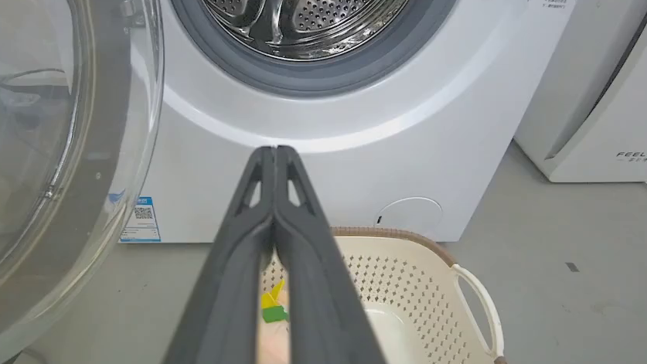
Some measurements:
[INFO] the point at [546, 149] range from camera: 90.5cm
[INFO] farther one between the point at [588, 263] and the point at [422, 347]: the point at [588, 263]
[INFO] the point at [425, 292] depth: 57.0cm
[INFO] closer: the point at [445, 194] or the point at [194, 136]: the point at [194, 136]
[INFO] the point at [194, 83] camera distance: 45.7cm
